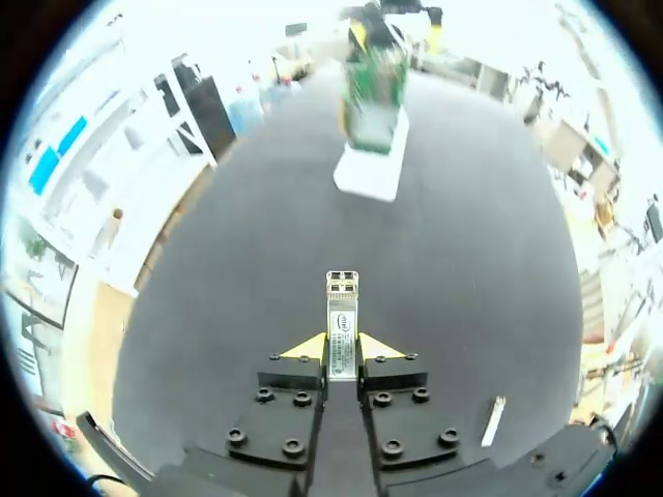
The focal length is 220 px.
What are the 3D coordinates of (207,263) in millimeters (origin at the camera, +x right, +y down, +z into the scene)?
(-165, 13, 232)

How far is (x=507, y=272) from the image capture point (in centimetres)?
21.5

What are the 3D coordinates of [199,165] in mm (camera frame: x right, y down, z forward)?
(-1042, -644, 1251)

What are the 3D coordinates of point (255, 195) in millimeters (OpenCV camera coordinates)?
(-120, -80, 279)

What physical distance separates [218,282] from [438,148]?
39.2cm

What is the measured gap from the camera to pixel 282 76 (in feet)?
5.036

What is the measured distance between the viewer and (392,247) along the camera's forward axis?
237 mm

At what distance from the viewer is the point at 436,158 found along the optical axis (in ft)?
1.011

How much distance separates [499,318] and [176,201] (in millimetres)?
1775

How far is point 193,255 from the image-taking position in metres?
0.237

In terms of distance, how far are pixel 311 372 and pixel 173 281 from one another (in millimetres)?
254

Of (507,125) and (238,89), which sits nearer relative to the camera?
(507,125)

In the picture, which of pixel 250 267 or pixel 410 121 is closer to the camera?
pixel 250 267

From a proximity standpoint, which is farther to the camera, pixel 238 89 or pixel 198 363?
pixel 238 89

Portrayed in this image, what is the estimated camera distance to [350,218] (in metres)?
0.256

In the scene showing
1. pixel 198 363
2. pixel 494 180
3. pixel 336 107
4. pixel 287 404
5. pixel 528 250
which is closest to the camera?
pixel 287 404

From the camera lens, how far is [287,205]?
0.268 meters

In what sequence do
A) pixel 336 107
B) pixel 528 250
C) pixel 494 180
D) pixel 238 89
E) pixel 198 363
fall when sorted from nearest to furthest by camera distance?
pixel 198 363
pixel 528 250
pixel 494 180
pixel 336 107
pixel 238 89

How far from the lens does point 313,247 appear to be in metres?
0.239

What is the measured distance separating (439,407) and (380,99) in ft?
1.036

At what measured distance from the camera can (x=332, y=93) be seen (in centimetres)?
43.2

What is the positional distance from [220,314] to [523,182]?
528mm

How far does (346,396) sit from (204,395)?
0.149m
